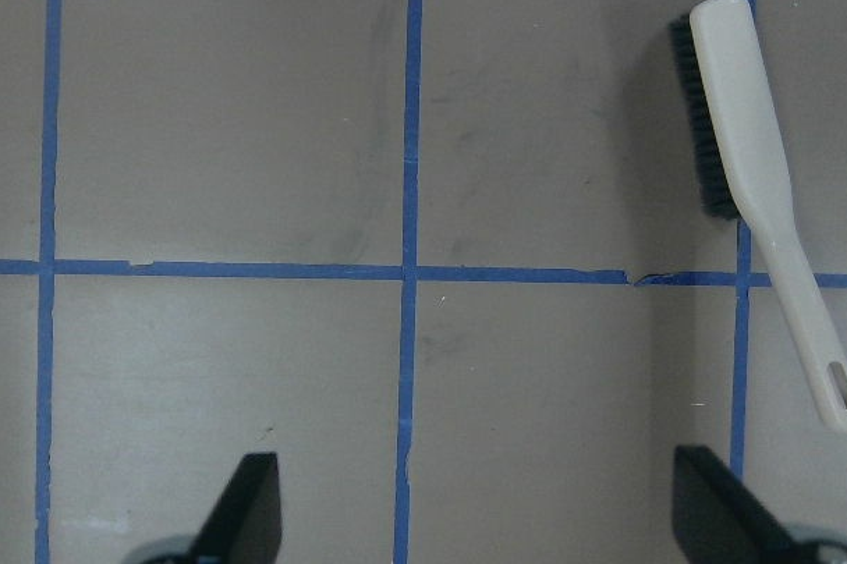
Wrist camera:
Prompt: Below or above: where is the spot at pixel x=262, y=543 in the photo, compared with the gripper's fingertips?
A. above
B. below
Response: B

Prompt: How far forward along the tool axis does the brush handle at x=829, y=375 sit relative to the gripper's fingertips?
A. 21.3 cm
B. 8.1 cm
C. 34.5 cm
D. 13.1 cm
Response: A

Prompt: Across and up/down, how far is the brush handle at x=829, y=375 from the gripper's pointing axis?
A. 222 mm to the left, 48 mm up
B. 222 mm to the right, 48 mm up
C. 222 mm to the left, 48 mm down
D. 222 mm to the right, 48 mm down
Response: D

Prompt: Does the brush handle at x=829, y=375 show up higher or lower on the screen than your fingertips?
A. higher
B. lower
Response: A

